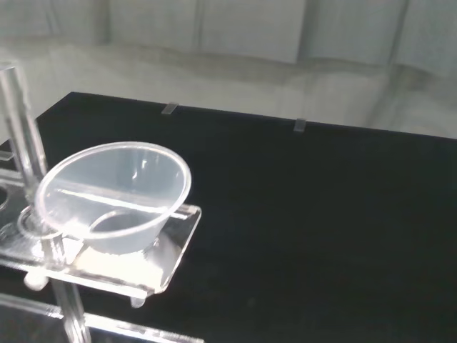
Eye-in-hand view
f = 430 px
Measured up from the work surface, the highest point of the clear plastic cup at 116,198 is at 22 centimetres.
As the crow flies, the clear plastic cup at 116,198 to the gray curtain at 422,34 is 88 centimetres.
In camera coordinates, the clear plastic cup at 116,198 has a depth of 30 centimetres.
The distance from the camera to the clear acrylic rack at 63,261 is 27 centimetres.
